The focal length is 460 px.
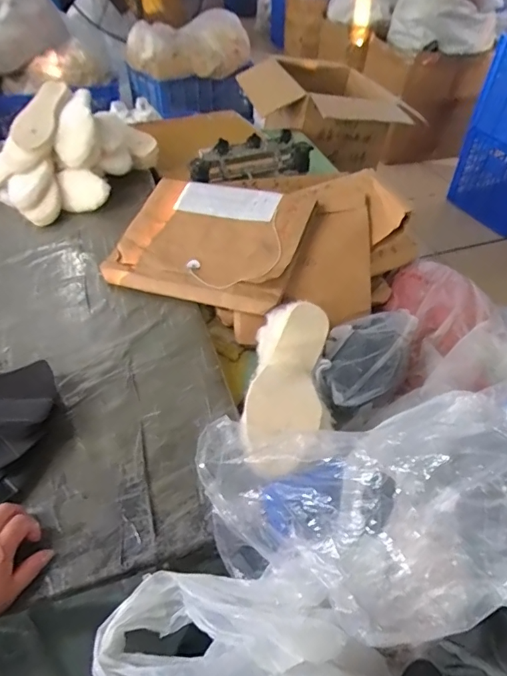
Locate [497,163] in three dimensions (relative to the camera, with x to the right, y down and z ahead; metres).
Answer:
(1.206, -0.864, 2.241)

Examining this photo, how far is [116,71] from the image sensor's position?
228.8cm

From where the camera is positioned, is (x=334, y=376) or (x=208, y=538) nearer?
(x=208, y=538)

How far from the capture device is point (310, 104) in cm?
142.3

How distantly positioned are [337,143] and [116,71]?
4.519 feet

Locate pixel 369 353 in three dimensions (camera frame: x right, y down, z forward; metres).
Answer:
(0.180, 0.025, 0.708)

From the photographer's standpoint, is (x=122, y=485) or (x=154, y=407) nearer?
(x=122, y=485)

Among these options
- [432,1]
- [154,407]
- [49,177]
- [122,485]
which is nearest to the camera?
[122,485]

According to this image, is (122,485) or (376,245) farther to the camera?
(376,245)

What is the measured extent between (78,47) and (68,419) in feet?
6.690

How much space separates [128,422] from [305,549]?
0.324 m

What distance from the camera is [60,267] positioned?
0.890 metres

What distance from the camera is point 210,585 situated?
17.53 inches

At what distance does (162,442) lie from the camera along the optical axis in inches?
24.91

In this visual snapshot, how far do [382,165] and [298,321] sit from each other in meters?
2.234

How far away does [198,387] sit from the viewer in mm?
694

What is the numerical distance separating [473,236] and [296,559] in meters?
2.324

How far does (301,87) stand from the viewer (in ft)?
5.374

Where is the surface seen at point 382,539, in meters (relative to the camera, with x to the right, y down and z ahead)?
(0.112, 0.175, 0.393)

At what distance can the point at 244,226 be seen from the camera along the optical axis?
866mm

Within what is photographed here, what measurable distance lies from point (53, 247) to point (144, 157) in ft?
1.116

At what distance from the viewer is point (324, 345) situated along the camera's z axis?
71.2 cm

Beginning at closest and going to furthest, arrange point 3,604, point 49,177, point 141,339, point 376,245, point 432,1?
point 3,604, point 141,339, point 376,245, point 49,177, point 432,1
